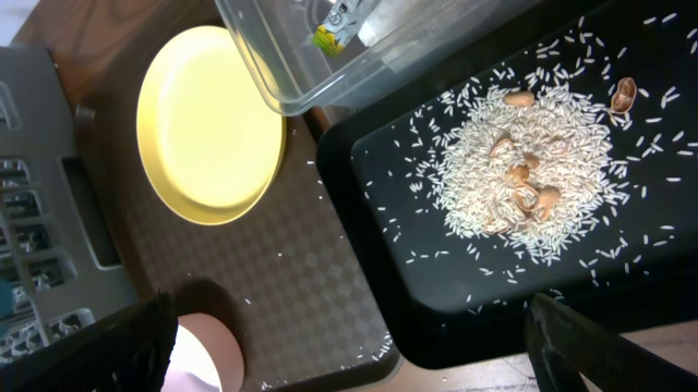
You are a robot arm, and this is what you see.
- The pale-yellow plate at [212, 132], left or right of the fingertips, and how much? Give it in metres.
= 0.134 to the left
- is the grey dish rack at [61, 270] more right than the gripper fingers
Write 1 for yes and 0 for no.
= 0
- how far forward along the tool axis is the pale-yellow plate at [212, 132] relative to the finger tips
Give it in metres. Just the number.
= 0.272
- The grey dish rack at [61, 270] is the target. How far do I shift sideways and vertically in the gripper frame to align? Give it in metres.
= 0.309 to the left / 0.161 down
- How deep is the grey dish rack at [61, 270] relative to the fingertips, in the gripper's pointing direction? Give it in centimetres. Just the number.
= 23.7
